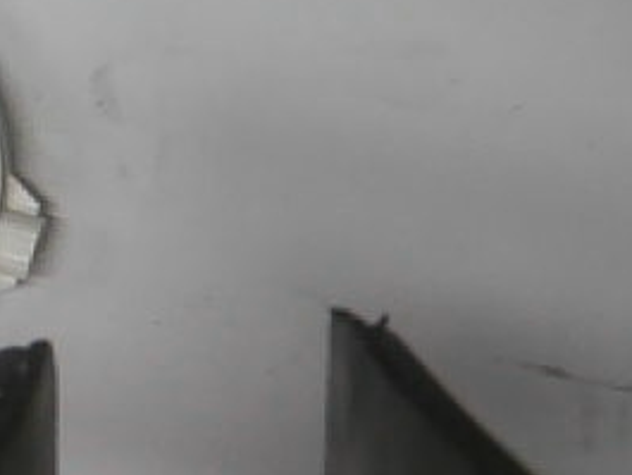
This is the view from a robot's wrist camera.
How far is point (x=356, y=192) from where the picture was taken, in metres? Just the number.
0.33

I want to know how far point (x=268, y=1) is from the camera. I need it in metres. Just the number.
0.33

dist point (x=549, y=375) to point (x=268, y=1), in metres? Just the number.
0.13

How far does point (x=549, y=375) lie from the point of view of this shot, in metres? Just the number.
0.34

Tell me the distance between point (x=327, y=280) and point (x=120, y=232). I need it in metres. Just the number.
0.06

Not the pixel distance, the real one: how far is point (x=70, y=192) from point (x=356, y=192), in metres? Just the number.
0.08

